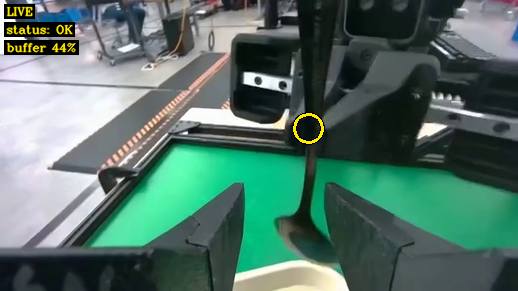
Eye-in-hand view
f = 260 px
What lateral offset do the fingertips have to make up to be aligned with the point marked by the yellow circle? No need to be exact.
1 centimeter to the right
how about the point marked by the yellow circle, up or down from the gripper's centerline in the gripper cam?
up
